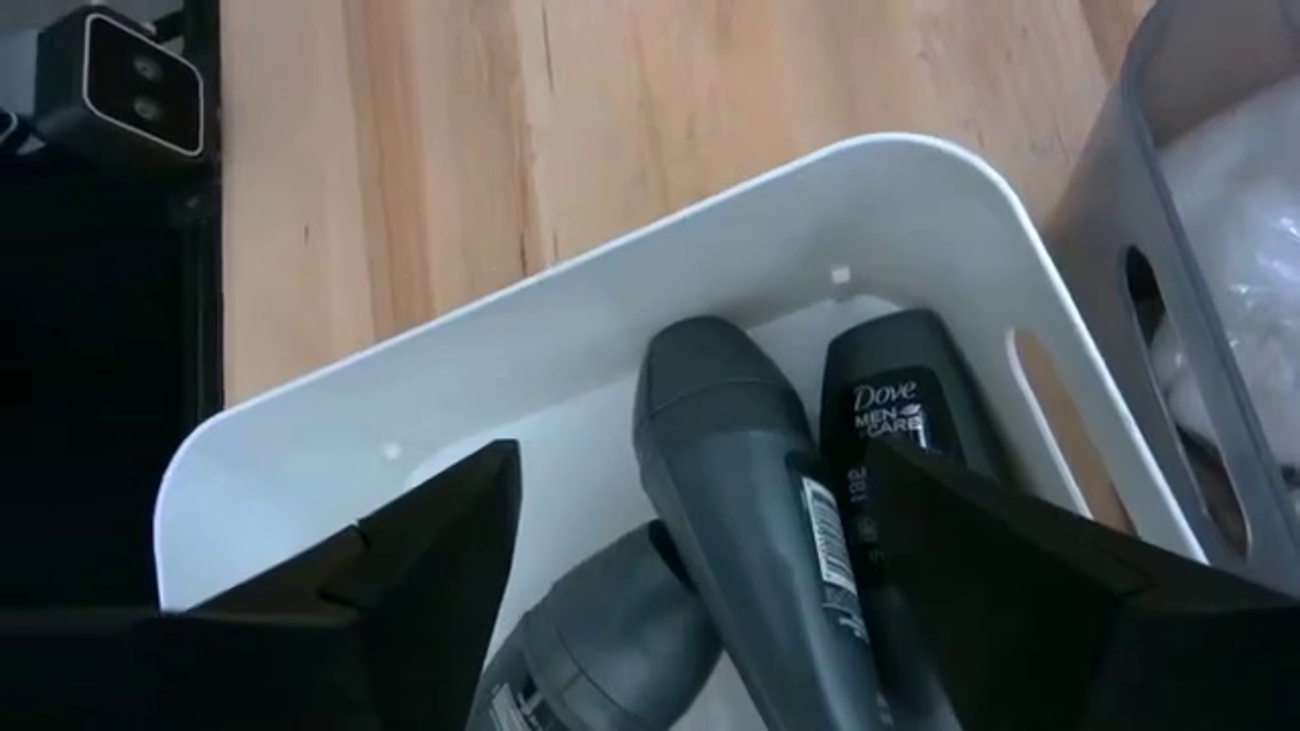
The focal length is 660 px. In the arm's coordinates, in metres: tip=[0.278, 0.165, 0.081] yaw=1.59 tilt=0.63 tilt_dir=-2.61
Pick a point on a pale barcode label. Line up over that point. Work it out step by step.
Pale barcode label: pixel (823, 510)
Spot straight below the gripper: (743, 476)
Error right in the image ≈ 0.015 m
Error up in the image ≈ -0.007 m
Image right, in the arm's axes = (cos(yaw), sin(yaw)) = (cos(1.59), sin(1.59)) = (-0.019, 1.000)
Image up, in the arm's axes = (-sin(yaw), cos(yaw)) = (-1.000, -0.019)
Move = error right × image right + error up × image up = 0.015 × (-0.019, 1.000) + (-0.007) × (-1.000, -0.019) = (0.007, 0.015) m
Target = tip + move = (0.278, 0.165) + (0.007, 0.015) = (0.285, 0.180) m
Distance to move = √(0.007² + 0.015²) = 0.017 m
Lined up before the move (within 0.02 m)? 0.017 < 0.02, so yes
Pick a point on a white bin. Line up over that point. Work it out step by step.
White bin: pixel (886, 216)
Spot straight below the gripper: (743, 476)
Error right in the image ≈ 0.031 m
Error up in the image ≈ 0.055 m
Image right, in the arm's axes = (cos(yaw), sin(yaw)) = (cos(1.59), sin(1.59)) = (-0.019, 1.000)
Image up, in the arm's axes = (-sin(yaw), cos(yaw)) = (-1.000, -0.019)
Move = error right × image right + error up × image up = 0.031 × (-0.019, 1.000) + 0.055 × (-1.000, -0.019) = (-0.056, 0.030) m
Target = tip + move = (0.278, 0.165) + (-0.056, 0.030) = (0.222, 0.195) m
Distance to move = √((-0.056)² + 0.030²) = 0.064 m
Lined up before the move (within 0.02 m)? 0.064 ≥ 0.02, so no
